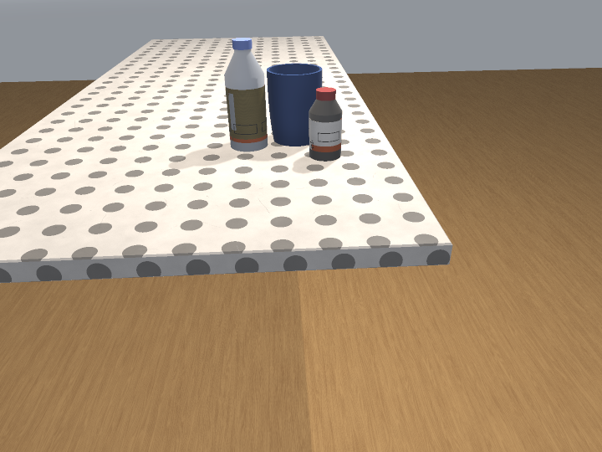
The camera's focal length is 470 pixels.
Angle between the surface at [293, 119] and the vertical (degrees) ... 4
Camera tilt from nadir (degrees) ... 60
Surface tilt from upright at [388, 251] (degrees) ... 2
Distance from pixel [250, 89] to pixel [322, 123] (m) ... 0.126
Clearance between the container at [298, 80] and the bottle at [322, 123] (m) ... 0.023
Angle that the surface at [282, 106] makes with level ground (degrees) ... 88
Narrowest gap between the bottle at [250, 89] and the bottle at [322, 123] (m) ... 0.080
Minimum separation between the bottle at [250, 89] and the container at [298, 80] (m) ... 0.007
